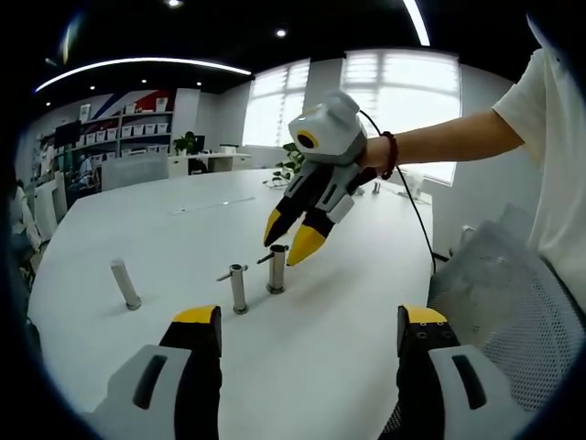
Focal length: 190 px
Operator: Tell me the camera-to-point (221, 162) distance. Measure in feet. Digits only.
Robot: 10.8
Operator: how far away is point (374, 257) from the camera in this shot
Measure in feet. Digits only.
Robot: 1.2
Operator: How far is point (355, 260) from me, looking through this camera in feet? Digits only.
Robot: 1.2
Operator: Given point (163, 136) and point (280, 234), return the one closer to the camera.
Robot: point (280, 234)
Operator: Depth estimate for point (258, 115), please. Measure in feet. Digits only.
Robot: 11.8
